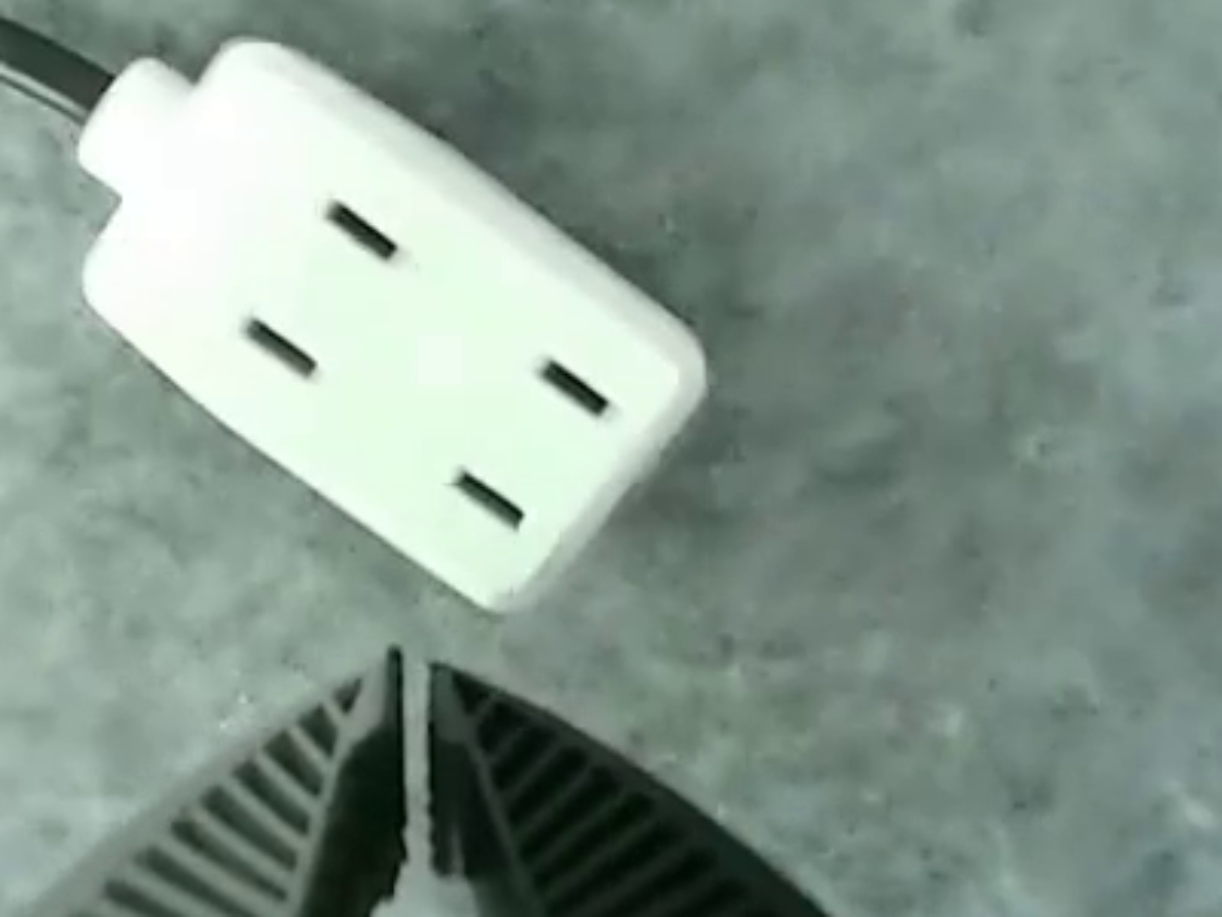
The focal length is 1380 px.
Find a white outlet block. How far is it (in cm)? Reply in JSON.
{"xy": [392, 365], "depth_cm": 11.1}
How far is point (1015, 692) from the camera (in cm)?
12.8
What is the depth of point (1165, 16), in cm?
10.8
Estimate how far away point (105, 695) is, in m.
0.13
